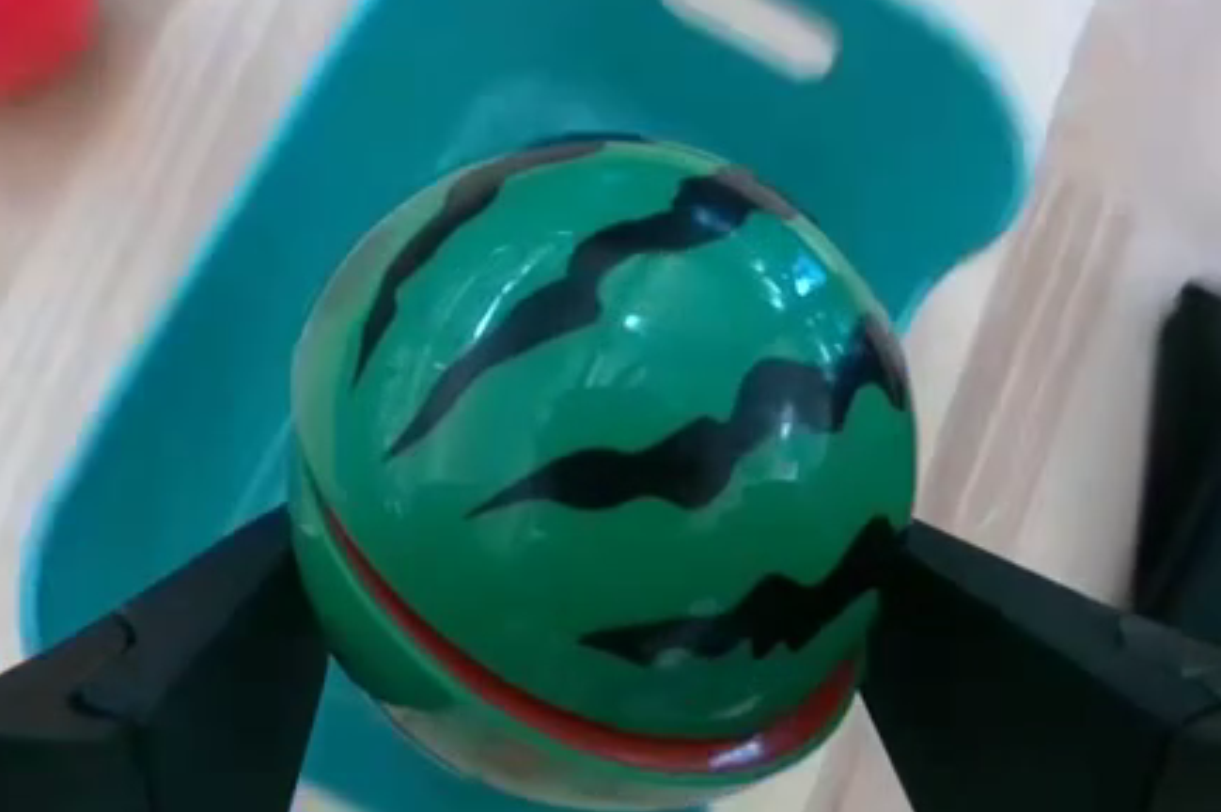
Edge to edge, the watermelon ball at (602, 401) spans 5.4 centimeters.
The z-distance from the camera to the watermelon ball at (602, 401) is 6.9 centimeters.
